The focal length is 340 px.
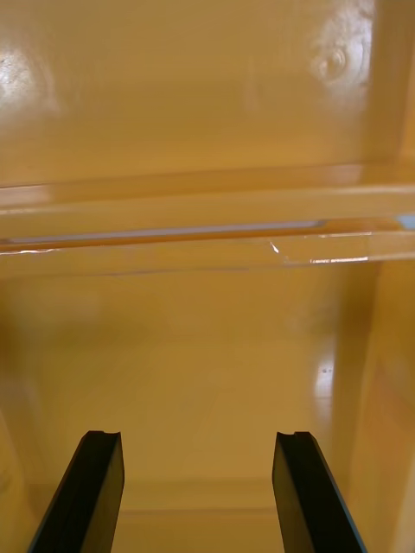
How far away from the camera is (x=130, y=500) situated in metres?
0.33

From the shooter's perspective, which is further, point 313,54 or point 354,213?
point 313,54

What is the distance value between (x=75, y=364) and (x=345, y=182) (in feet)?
0.75

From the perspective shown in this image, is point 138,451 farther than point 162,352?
Yes

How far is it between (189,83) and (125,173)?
65mm

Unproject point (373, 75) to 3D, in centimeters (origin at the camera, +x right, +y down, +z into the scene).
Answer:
(9.9, -11.5, 19.3)

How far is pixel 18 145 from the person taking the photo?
20.9 centimetres

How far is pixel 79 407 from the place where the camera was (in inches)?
11.16

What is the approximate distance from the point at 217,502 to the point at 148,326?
20.2 centimetres

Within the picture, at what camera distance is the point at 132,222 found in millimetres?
161

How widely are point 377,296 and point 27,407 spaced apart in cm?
29.1

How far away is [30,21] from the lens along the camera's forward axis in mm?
185

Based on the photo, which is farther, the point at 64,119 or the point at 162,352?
the point at 162,352

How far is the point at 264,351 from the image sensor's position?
0.26 metres

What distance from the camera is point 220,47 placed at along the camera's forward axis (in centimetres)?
18.9

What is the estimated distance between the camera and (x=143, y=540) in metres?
0.31

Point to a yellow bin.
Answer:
[208, 346]

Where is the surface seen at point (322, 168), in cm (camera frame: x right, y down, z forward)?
(7.3, -6.5, 20.4)
